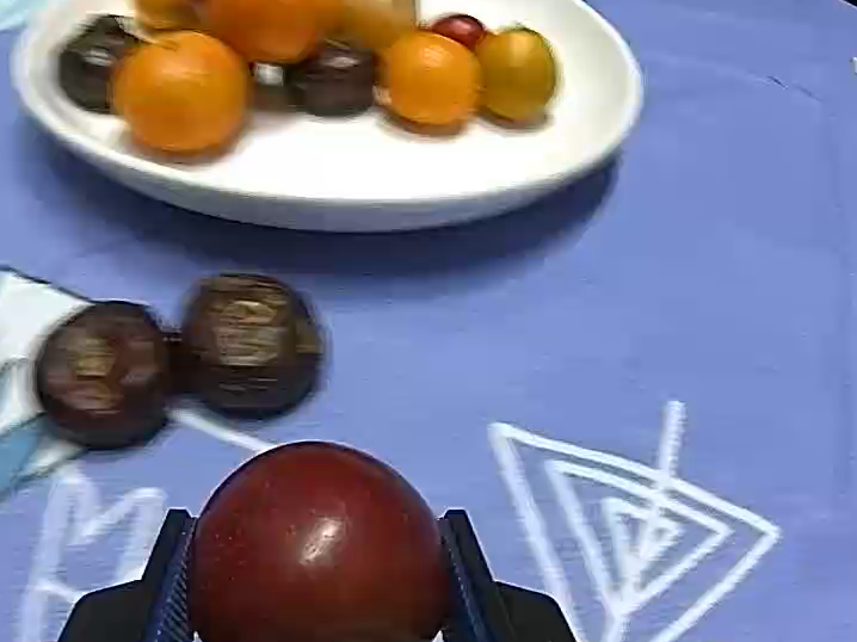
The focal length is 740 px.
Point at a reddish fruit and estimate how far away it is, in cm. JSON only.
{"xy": [318, 574], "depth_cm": 9.5}
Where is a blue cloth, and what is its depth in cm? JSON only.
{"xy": [776, 396], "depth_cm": 19.7}
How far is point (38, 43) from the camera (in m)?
0.27
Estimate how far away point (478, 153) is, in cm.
26.4
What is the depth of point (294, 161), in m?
0.26
